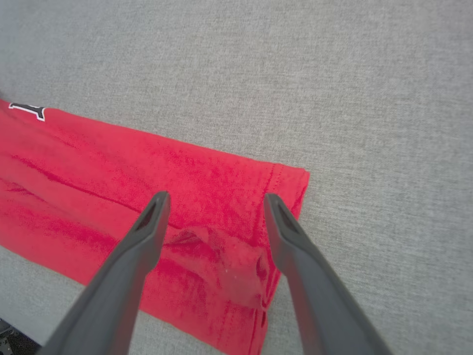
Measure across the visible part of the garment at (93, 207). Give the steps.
True size ≈ 12.3 cm
Edges: (72, 278), (118, 126)
Size in pixels = sqrt((118 - 72)^2 + (278 - 126)^2) = 159 px
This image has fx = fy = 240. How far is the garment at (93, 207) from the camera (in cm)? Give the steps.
Depth = focal length * true size / size in pixels = 240 * 12.3 / 159 = 18.6 cm
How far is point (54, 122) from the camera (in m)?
0.217
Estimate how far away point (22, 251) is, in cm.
20.6
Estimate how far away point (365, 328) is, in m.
0.054
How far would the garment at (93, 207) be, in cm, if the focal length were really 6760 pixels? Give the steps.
Depth = focal length * true size / size in pixels = 6760 * 12.3 / 159 = 522.9 cm
